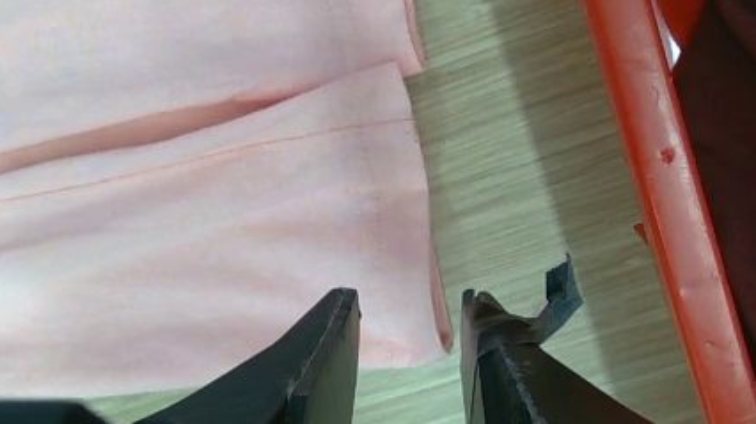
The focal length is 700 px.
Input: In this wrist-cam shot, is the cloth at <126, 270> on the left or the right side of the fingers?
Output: left
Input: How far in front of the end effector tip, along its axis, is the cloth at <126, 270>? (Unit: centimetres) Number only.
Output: 7.0
